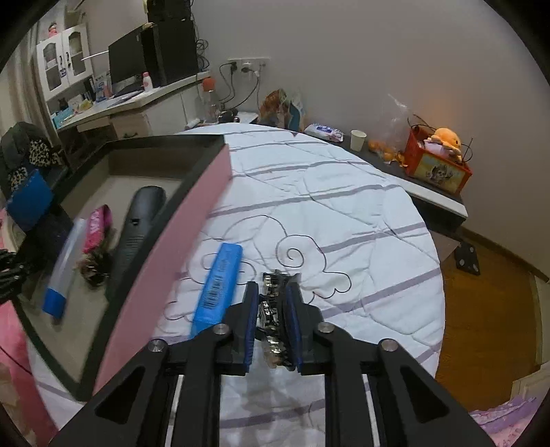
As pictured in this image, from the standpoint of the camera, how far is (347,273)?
173mm

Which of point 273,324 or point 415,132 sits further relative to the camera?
point 415,132

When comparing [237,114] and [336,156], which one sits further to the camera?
[237,114]

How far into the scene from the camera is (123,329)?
106 millimetres

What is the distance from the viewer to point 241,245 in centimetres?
18.3

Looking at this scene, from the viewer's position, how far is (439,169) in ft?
2.300

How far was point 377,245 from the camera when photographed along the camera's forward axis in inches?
7.47

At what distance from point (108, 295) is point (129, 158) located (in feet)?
0.732

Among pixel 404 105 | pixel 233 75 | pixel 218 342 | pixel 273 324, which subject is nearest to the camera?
pixel 218 342

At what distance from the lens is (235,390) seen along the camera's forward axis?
116 mm

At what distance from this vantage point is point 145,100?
652 mm

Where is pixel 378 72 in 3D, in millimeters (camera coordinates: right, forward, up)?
(492, 664, 747)

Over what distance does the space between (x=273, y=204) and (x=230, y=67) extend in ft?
3.738

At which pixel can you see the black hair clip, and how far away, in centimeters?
[272, 309], 11.4 centimeters

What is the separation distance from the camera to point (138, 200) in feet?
0.675

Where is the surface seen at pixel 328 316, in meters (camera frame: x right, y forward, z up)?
(0.043, 0.150, -0.063)

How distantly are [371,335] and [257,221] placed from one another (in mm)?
149

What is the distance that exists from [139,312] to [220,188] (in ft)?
0.524
